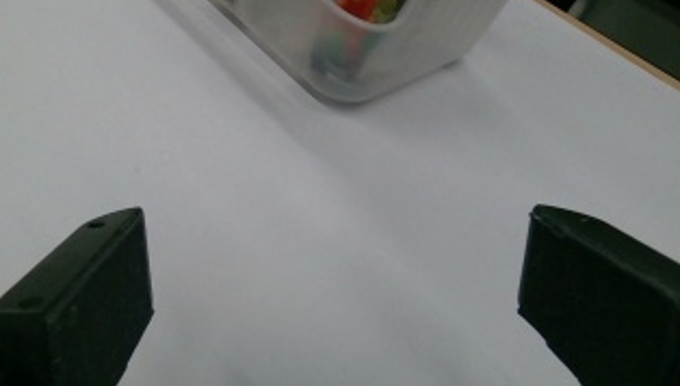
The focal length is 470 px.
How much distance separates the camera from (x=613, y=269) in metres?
0.079

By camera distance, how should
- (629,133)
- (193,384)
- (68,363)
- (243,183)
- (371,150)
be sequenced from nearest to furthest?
(68,363) < (193,384) < (243,183) < (371,150) < (629,133)

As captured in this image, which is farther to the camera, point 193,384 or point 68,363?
point 193,384

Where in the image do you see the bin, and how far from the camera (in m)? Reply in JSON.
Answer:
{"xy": [367, 35], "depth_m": 0.200}

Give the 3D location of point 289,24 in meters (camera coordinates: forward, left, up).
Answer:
(0.225, 0.025, 0.080)

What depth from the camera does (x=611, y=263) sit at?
0.261 feet

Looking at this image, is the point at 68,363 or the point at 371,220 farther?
the point at 371,220

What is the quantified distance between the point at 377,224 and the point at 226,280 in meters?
0.070

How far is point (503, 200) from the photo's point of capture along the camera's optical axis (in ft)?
0.771

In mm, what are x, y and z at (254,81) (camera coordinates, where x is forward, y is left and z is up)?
(236, 44, 57)

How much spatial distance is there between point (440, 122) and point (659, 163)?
0.468ft

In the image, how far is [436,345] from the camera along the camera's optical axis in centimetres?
17.4

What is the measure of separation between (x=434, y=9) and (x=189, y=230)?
0.141 meters

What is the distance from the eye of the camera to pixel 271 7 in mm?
228

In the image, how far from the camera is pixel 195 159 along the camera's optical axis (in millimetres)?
193

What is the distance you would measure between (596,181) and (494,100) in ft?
0.231

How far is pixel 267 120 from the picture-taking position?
22.1 cm

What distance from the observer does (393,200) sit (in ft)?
0.698
